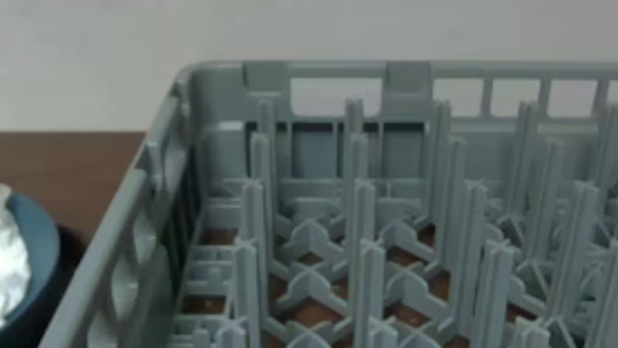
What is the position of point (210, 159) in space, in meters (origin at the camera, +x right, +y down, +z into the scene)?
(-0.067, -0.010, 0.499)

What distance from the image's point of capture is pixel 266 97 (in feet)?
1.614

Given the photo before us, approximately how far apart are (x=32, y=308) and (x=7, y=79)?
1.116 feet

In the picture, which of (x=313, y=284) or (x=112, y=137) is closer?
(x=313, y=284)

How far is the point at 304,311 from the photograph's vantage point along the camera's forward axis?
39.3cm

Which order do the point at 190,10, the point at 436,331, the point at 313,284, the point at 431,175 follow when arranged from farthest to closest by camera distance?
the point at 190,10, the point at 431,175, the point at 313,284, the point at 436,331

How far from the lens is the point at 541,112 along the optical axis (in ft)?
1.642

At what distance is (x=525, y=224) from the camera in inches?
18.38

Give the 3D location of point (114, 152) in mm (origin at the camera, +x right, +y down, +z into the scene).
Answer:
(-158, -17, 596)

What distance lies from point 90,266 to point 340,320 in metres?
0.158

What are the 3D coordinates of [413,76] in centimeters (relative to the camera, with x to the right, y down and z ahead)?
(7.0, -6.5, 48.6)

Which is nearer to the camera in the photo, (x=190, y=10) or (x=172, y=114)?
(x=172, y=114)

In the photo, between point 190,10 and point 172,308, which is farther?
point 190,10

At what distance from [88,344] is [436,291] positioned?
21.5 centimetres

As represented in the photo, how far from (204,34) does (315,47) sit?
92mm

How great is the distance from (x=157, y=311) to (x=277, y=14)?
0.320 metres

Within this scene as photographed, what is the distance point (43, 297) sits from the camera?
339 mm

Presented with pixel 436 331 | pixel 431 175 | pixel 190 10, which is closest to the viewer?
pixel 436 331

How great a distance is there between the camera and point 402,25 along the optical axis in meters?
0.595

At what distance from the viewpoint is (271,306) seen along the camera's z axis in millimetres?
391

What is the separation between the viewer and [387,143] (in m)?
0.504

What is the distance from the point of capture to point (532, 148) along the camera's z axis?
48.3 centimetres

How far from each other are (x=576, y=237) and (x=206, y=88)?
253 millimetres
